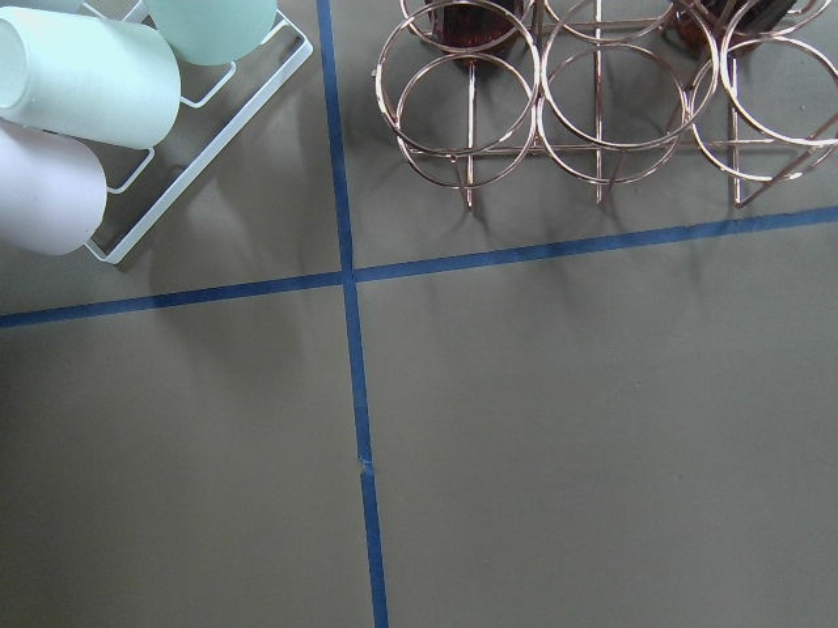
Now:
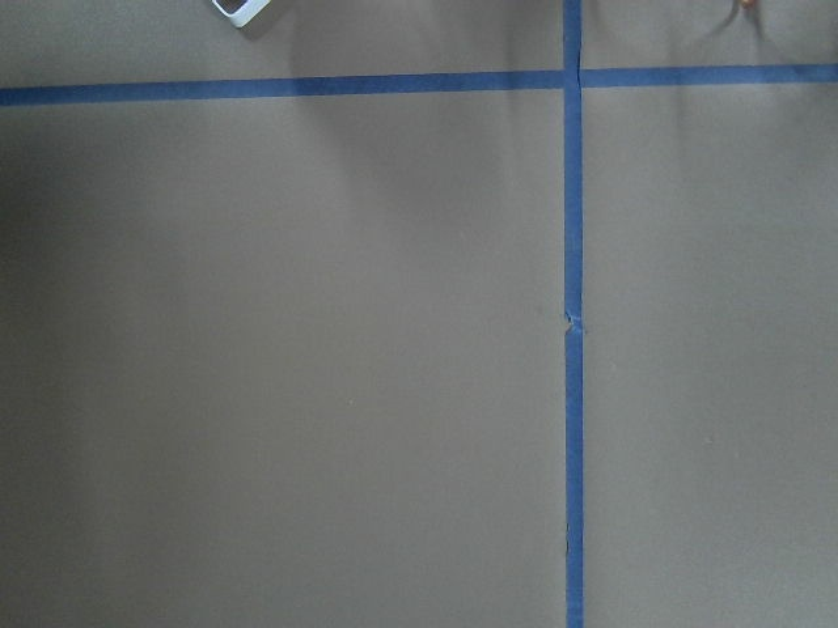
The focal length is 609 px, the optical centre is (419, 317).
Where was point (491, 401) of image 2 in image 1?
[307, 533]
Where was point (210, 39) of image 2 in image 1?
[95, 274]
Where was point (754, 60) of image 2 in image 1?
[485, 248]
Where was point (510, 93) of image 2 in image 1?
[303, 291]
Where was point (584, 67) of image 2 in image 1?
[356, 267]
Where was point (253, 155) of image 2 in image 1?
[125, 353]
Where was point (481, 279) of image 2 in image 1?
[292, 434]
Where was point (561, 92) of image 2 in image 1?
[341, 287]
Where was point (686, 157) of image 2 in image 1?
[440, 327]
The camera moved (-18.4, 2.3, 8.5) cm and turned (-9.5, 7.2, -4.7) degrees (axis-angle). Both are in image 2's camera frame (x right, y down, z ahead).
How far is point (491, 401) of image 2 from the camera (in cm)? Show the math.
Match in image 1: (307, 533)
Lens distortion: small
Corrected for the turn = (307, 533) rotated by (9.5, -7.2, 4.7) degrees = (219, 417)
Shift in x = 219 - 491 = -272 px
Pixels from centre = 219 - 419 = -200 px
Depth = (focal length · move right - pixels from centre · move ahead) / shift = (609 · (-18.4) - (-200) · 8.5) / (-272) = (-11205.6 - (-1700)) / (-272) = -9505.6 / (-272) = 34.9 cm
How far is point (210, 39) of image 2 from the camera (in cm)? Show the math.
Match in image 1: (95, 274)
Lens distortion: small
Corrected for the turn = (95, 274) rotated by (9.5, -7.2, 4.7) degrees = (-14, 129)
Shift in x = -14 - 210 = -224 px
Pixels from centre = -14 - 419 = -433 px
Depth = (focal length · move right - pixels from centre · move ahead) / shift = (609 · (-18.4) - (-433) · 8.5) / (-224) = (-11205.6 - (-3680.5)) / (-224) = -7525.1 / (-224) = 33.6 cm
